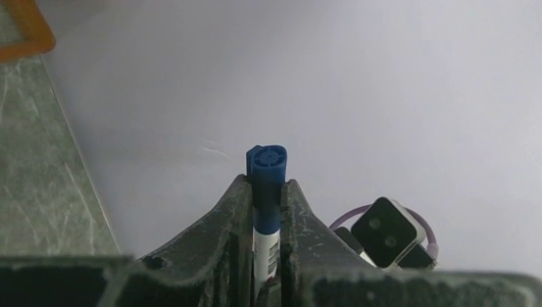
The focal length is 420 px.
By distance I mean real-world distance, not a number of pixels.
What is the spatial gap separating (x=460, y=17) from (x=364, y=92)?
0.20m

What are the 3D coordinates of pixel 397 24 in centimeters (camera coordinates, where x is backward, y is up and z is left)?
(-67.4, 21.1, -20.7)

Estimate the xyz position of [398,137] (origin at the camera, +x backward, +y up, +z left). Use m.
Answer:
(-0.694, 0.026, -0.212)

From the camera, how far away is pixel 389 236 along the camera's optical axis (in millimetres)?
314

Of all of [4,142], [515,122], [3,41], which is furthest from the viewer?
[515,122]

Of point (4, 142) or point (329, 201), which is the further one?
point (329, 201)

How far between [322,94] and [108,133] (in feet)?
1.25

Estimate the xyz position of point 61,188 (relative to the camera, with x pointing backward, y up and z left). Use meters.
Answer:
(-0.628, -0.051, 0.305)

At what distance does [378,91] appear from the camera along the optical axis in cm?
68.9

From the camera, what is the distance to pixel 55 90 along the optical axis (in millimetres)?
701

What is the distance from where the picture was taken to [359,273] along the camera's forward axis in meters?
0.04

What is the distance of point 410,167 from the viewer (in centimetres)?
69.7

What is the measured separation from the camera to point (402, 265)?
12.13 inches

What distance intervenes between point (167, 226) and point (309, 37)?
407 millimetres

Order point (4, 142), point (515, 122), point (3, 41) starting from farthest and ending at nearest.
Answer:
point (515, 122) > point (3, 41) > point (4, 142)

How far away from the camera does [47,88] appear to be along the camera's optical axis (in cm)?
68.3

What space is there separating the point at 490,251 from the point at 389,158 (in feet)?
0.76

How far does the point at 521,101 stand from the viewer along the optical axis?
66.6 centimetres

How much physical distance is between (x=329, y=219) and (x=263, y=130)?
188mm

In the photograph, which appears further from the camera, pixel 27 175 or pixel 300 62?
pixel 300 62

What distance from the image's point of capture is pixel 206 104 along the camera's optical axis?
2.378 ft

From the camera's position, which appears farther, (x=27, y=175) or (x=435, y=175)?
(x=435, y=175)

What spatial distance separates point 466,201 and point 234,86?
1.416 feet
